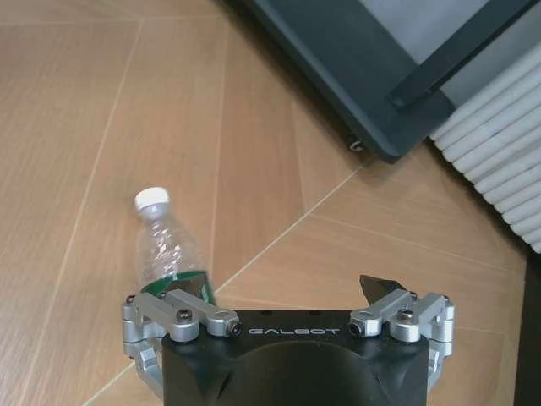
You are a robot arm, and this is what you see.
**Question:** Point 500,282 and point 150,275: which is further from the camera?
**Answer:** point 500,282

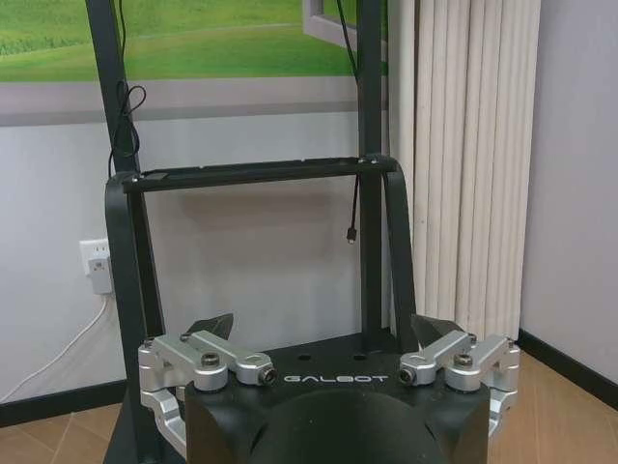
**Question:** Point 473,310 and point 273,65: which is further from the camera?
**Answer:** point 473,310

